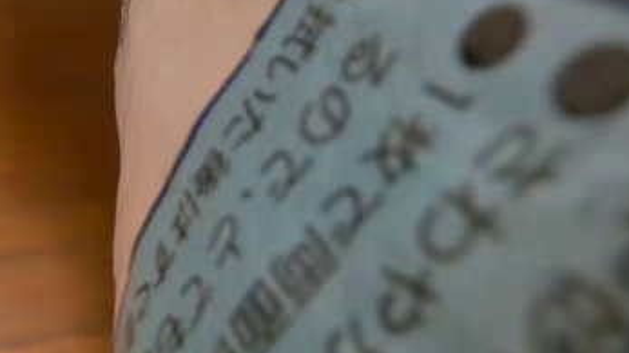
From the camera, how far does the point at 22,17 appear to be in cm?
20.1

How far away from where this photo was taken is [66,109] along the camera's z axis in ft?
0.68

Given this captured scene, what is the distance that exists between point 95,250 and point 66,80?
0.06 metres

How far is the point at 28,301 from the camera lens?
19.6 centimetres

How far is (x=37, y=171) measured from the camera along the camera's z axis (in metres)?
0.20

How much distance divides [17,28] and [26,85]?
21 mm

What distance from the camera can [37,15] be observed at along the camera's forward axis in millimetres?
204

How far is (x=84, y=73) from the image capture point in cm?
21.3

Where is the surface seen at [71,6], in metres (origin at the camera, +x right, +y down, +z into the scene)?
(-0.092, -0.064, 0.211)

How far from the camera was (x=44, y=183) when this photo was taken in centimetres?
20.2

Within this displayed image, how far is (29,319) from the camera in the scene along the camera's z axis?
0.20 metres

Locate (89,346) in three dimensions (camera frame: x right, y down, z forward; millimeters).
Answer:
(-83, 63, 208)

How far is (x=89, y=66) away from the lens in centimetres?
21.4

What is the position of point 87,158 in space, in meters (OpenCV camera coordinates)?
(-0.085, -0.007, 0.211)
